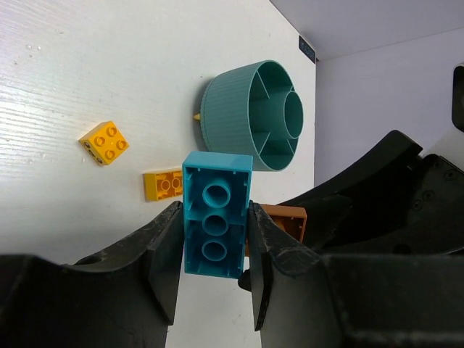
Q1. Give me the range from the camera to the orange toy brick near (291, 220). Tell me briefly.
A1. I'd say 6.4 in.

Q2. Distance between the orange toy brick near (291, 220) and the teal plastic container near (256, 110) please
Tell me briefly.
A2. Close to 9.4 in.

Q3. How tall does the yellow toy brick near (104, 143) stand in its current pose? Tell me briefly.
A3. It's 0.9 in tall.

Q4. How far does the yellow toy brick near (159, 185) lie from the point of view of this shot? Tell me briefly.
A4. Depth: 12.8 in.

